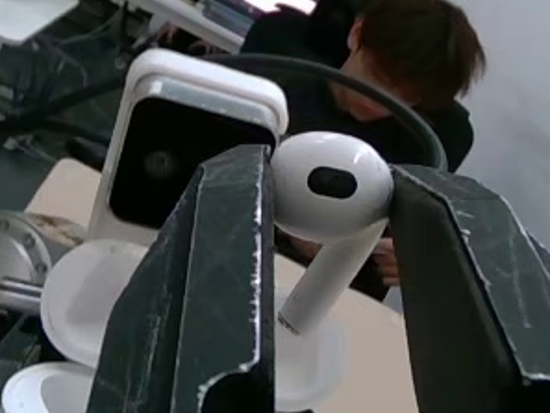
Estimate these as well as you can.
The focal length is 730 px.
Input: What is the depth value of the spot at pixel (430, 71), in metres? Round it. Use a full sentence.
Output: From where the picture was taken, the spot at pixel (430, 71) is about 1.13 metres away.
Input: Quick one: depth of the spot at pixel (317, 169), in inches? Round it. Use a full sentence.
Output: The estimated depth of the spot at pixel (317, 169) from the camera is 4 inches.
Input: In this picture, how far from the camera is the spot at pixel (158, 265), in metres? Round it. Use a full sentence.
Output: From the viewpoint of this photo, the spot at pixel (158, 265) is 0.07 metres away.
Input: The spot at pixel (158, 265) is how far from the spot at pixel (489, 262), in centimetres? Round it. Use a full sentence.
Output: A straight line from the spot at pixel (489, 262) to the spot at pixel (158, 265) would be 3 centimetres long.
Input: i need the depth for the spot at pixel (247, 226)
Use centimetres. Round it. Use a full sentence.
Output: The spot at pixel (247, 226) appears at a camera distance of 7 centimetres.
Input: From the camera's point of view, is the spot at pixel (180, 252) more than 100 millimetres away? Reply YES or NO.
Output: NO
